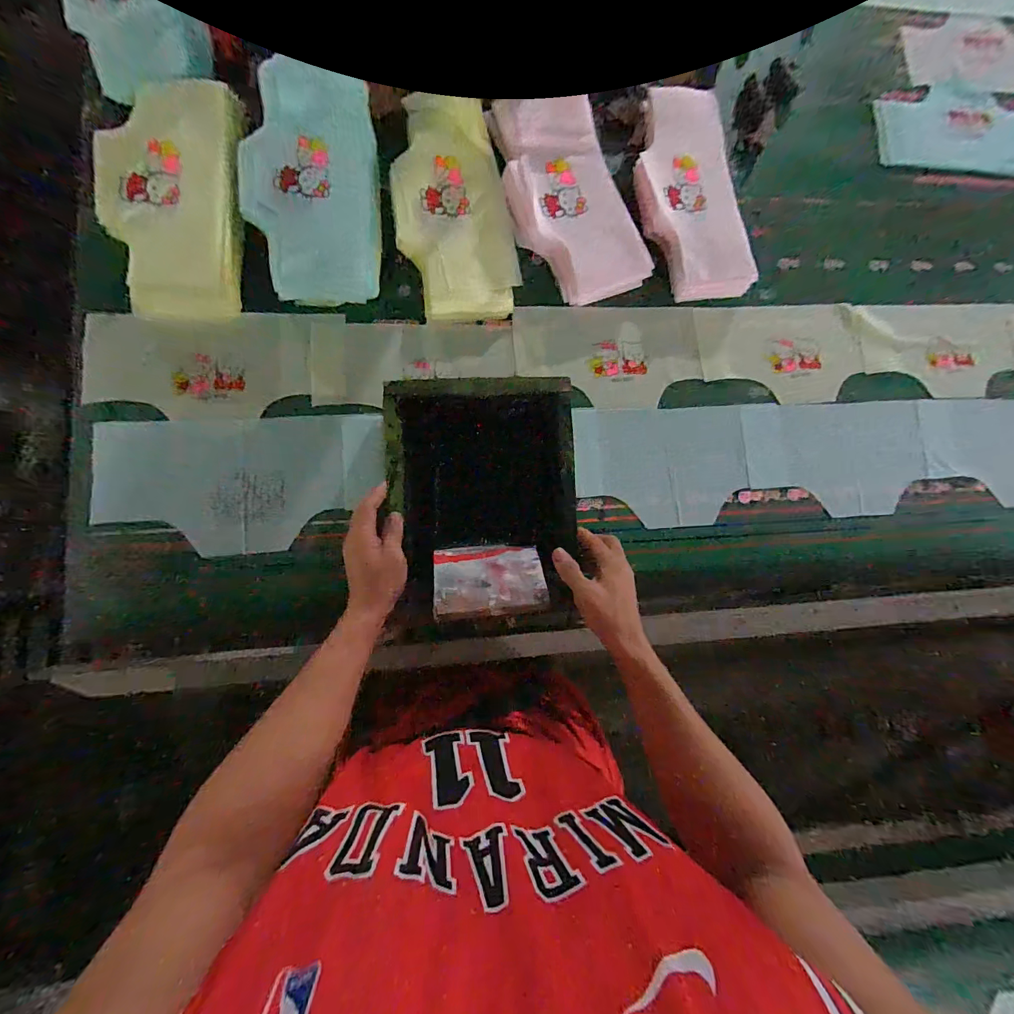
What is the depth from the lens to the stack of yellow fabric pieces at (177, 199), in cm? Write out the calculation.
Edge pixels: (168, 82), (168, 322)
Actual span across the view ≈ 29.4 cm
Span in the image = 322 - 82 = 240 px
Focal length ≈ 430 px
Depth = focal length * actual span / span in the image = 430 * 29.4 / 240 = 52.7 cm
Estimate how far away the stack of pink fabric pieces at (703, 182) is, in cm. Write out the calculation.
Edge pixels: (662, 86), (711, 300)
Actual span across the view ≈ 31.5 cm
Span in the image = sqrt((711 - 662)^2 + (300 - 86)^2) = 220 px
Depth = focal length * actual span / span in the image = 430 * 31.5 / 220 = 61.6 cm
